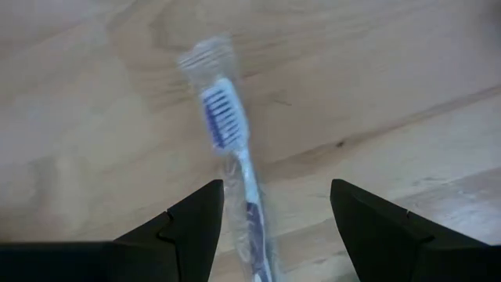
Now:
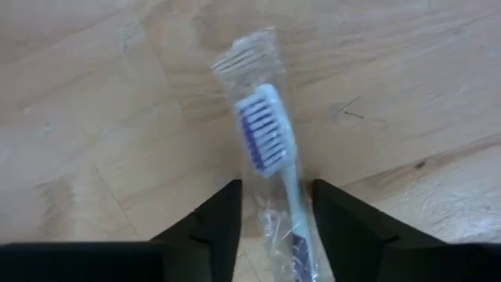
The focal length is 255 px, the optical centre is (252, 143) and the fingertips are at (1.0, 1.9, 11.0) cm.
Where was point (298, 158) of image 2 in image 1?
[249, 137]
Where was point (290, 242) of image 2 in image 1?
[245, 208]
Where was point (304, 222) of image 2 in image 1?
[255, 191]
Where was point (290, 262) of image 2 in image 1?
[245, 224]
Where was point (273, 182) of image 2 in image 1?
[231, 157]
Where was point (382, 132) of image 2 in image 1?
[308, 117]
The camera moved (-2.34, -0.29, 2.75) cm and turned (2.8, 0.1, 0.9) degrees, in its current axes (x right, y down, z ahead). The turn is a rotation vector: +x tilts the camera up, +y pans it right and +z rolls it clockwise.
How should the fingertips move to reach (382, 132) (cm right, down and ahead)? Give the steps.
Match in image 1: (308, 117)
Lens distortion: small
With the camera's turn undone = (308, 117) rotated by (-2.8, -0.1, -0.9) degrees = (307, 129)
Parallax in x = 307 - 382 = -75 px
Pixels from centre = 307 - 252 = 55 px
Depth = (focal length * move right - pixels from centre * move ahead) / parallax = (255 * (-2.34) - 55 * 2.75) / (-75) = (-596.7 - 151.25) / (-75) = -747.95 / (-75) = 10.0 cm
Right of the camera = (x - centre x) * depth / focal length = (382 - 252) * 10.0 / 255 = 5.1 cm
Down from the camera = (y - centre y) * depth / focal length = (132 - 143) * 10.0 / 255 = -0.4 cm
From the fingertips = (right, down, depth) - fingertips = (5.1, -0.4, 10.0) - (1.0, 1.9, 11.0) = (4.1, -2.3, -1.0) cm
Between the fingers? no
